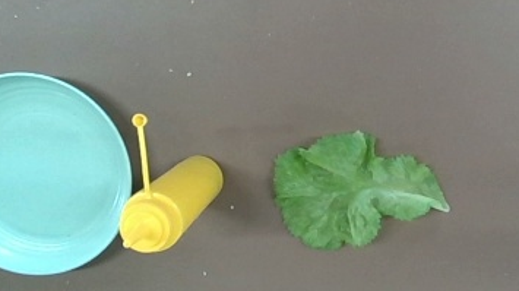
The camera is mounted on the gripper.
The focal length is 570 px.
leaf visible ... 1
